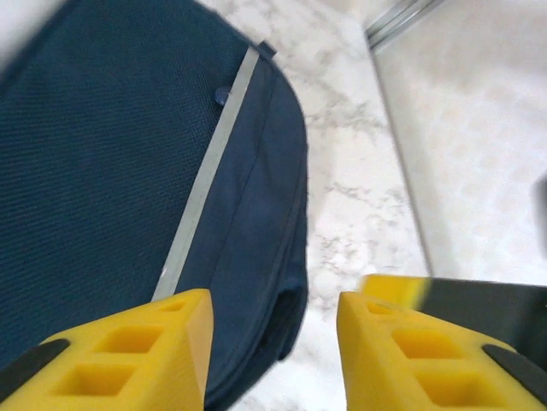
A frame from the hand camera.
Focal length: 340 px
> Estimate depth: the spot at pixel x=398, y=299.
Its depth is about 14.0 centimetres.
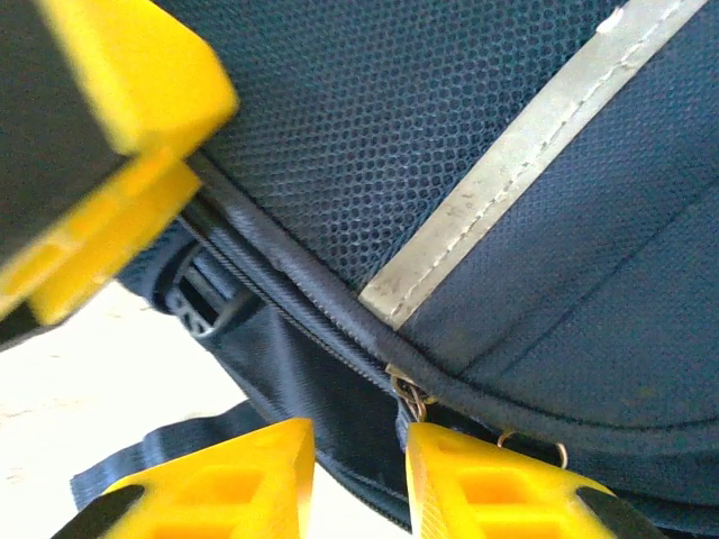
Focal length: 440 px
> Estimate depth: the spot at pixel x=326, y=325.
Its depth is about 8.8 centimetres.
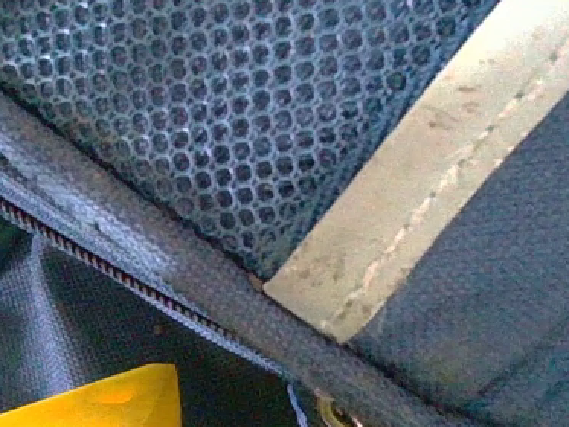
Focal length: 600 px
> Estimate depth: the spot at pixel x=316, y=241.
Its depth is about 6.8 centimetres.
